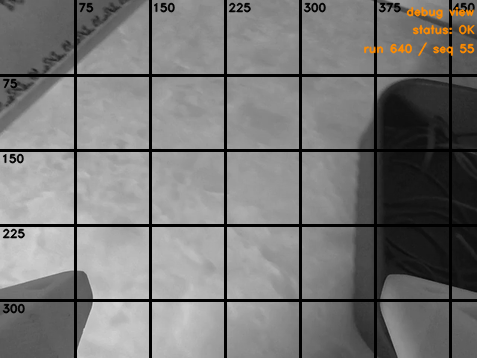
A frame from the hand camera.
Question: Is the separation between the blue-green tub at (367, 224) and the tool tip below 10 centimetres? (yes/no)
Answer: no

